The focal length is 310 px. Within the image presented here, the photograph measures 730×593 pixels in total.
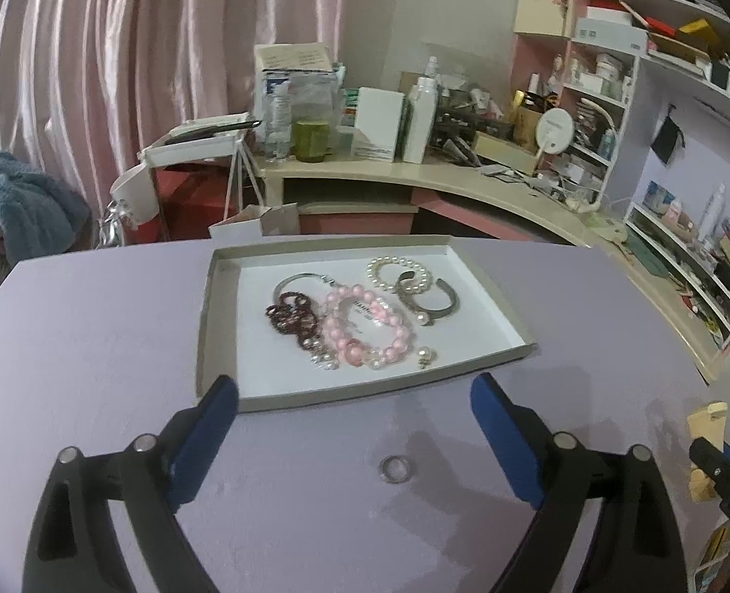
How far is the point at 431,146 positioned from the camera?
0.88 meters

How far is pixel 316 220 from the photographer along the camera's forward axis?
0.71 m

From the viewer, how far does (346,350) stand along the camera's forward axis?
0.828ft

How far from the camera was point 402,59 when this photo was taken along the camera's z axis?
82.2cm

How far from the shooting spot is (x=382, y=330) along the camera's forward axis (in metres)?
0.29

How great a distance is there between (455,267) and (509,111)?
38.45 inches

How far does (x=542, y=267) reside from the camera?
0.42 metres

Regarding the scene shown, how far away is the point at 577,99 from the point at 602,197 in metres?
0.38

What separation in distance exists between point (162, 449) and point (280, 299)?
243 mm

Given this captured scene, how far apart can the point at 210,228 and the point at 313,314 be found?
0.42 m

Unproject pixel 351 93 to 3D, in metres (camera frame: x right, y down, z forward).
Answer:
(-0.029, -0.502, 0.648)

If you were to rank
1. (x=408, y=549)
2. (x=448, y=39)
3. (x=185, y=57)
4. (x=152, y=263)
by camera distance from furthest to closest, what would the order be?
(x=448, y=39) > (x=185, y=57) > (x=152, y=263) > (x=408, y=549)

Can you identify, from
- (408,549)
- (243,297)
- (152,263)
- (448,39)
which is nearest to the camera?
(408,549)

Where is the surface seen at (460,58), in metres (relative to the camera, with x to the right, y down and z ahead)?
(0.348, -0.848, 0.828)

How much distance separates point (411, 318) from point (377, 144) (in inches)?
22.36

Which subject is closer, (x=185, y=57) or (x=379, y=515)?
(x=379, y=515)

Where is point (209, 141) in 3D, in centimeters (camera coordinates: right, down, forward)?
(-29.9, -30.1, 49.3)

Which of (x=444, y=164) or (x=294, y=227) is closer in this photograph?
(x=294, y=227)

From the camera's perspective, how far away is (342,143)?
0.69 meters

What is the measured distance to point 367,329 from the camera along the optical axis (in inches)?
11.31

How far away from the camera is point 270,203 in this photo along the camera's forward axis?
2.083ft

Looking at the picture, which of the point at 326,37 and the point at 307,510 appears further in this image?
the point at 326,37

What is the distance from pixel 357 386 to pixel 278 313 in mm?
107
